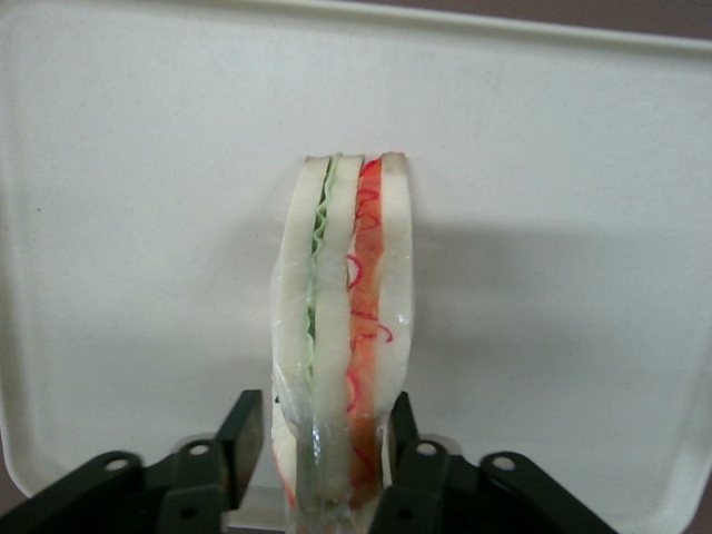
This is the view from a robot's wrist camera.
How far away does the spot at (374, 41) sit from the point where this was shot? 18.3 centimeters
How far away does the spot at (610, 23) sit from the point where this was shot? 18.0 centimeters
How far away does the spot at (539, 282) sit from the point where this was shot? 21.1 centimeters
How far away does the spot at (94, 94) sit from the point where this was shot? 19.0 centimeters
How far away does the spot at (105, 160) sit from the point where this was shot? 19.8 centimeters
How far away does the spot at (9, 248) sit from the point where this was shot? 20.8 centimeters
